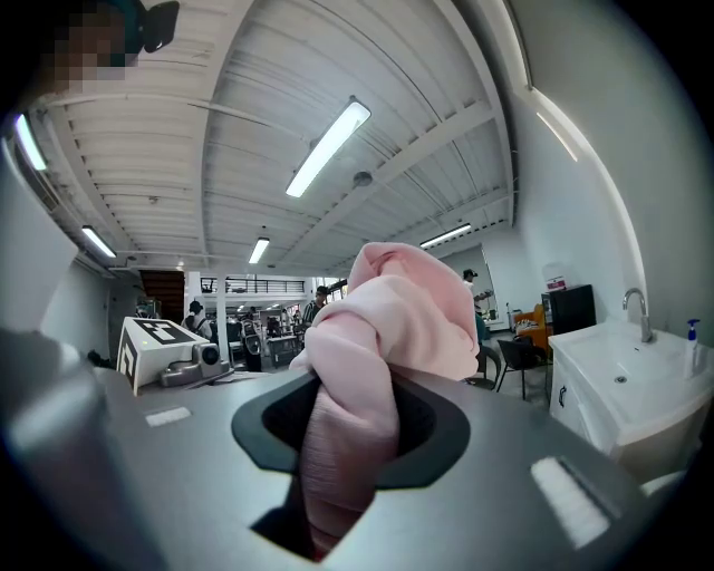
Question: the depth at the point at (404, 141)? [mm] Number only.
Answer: 1459

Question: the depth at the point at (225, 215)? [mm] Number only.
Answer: 2119

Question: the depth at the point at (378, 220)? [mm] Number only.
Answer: 3103

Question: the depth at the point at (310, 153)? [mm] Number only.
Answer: 1200

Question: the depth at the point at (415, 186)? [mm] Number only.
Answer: 2248

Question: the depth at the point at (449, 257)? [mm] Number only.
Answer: 4554

